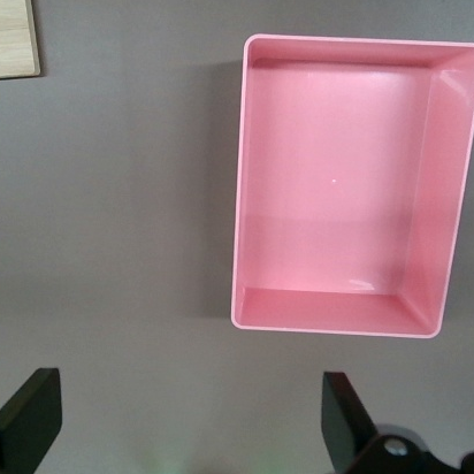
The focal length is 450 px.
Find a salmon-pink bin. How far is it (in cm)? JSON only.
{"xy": [356, 127], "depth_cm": 55.4}
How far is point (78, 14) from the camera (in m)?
0.536
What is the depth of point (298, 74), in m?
0.543
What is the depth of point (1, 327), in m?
0.636
